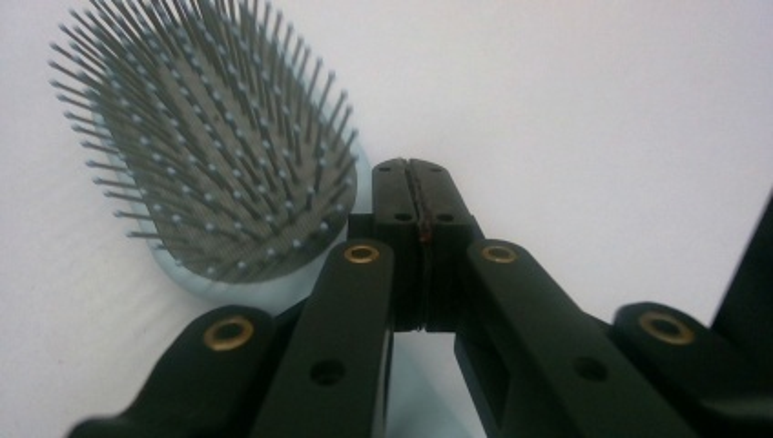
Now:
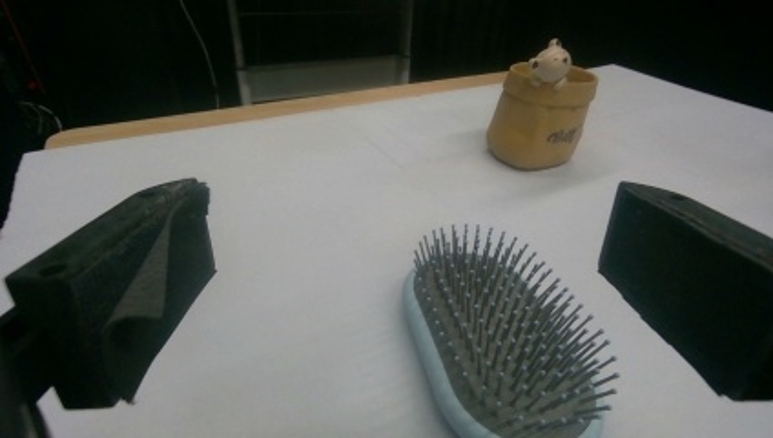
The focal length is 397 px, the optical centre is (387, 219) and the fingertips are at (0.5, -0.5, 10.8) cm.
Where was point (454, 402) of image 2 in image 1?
[167, 256]
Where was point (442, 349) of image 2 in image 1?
[142, 189]
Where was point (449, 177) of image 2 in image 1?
out of view
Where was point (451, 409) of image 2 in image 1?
[168, 265]
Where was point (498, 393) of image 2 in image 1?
[216, 228]
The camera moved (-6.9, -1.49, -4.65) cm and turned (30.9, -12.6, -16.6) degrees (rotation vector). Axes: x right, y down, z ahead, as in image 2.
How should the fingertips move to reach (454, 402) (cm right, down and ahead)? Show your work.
In image 1: (167, 256)
Lens distortion: small
Corrected for the turn = (167, 256) rotated by (-30.9, 12.6, 16.6) degrees = (211, 425)
Shift in x = 211 − 454 = -243 px
Pixels from centre = 211 − 387 = -176 px
Depth = (focal length × move right − pixels from centre × move ahead) / shift = (397 × (-6.9) − (-176) × (-4.65)) / (-243) = (-2739.3 − 818.4) / (-243) = -3557.7 / (-243) = 14.6 cm
Right of the camera = (x − centre x) × depth / focal length = (454 − 387) × 14.6 / 397 = 2.5 cm
Down from the camera = (y − centre y) × depth / focal length = (402 − 219) × 14.6 / 397 = 6.7 cm
From the fingertips = (right, down, depth) − fingertips = (2.5, 6.7, 14.6) − (0.5, -0.5, 10.8) = (2.0, 7.2, 3.8) cm
Between the fingers? no
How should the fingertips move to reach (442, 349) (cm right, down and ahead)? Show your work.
In image 1: (142, 189)
Lens distortion: small
Corrected for the turn = (142, 189) rotated by (-30.9, 12.6, 16.6) degrees = (226, 348)
Shift in x = 226 − 442 = -216 px
Pixels from centre = 226 − 387 = -161 px
Depth = (focal length × move right − pixels from centre × move ahead) / shift = (397 × (-6.9) − (-161) × (-4.65)) / (-216) = (-2739.3 − 748.65) / (-216) = -3487.95 / (-216) = 16.1 cm
Right of the camera = (x − centre x) × depth / focal length = (442 − 387) × 16.1 / 397 = 2.2 cm
Down from the camera = (y − centre y) × depth / focal length = (349 − 219) × 16.1 / 397 = 5.3 cm
From the fingertips = (right, down, depth) − fingertips = (2.2, 5.3, 16.1) − (0.5, -0.5, 10.8) = (1.7, 5.8, 5.3) cm
Between the fingers? no
